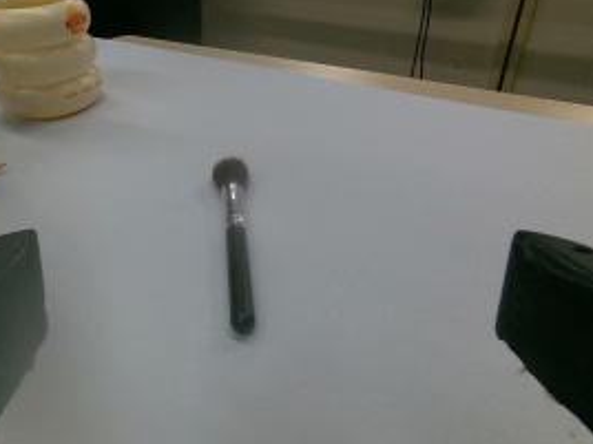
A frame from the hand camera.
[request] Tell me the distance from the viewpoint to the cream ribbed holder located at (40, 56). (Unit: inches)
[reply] about 15.2 in
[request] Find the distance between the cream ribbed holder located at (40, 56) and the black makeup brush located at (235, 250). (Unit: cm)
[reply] about 27.7 cm
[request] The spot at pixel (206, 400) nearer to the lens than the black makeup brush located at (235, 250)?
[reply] yep
